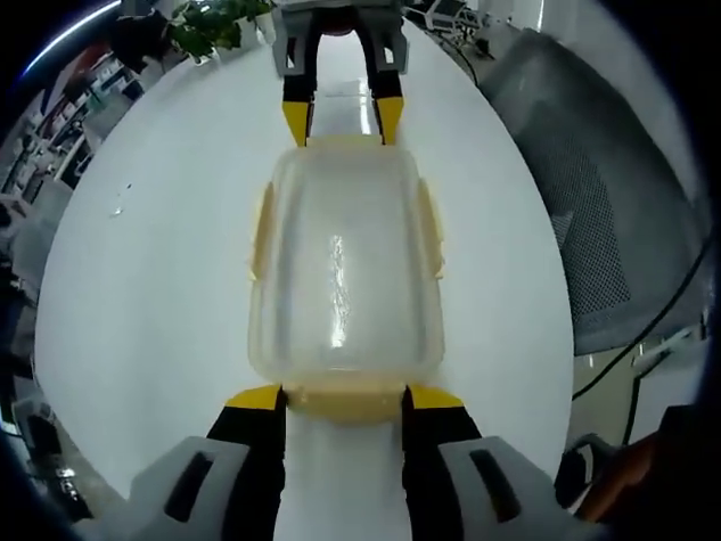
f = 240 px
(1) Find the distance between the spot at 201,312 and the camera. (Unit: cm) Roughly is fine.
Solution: approximately 18 centimeters
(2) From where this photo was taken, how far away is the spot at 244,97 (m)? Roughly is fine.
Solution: approximately 0.31 meters
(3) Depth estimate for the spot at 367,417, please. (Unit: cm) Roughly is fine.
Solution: approximately 10 centimeters
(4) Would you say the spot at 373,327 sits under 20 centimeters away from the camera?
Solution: yep
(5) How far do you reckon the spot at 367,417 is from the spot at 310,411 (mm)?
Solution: approximately 28 millimeters
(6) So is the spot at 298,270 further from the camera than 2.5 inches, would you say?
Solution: yep
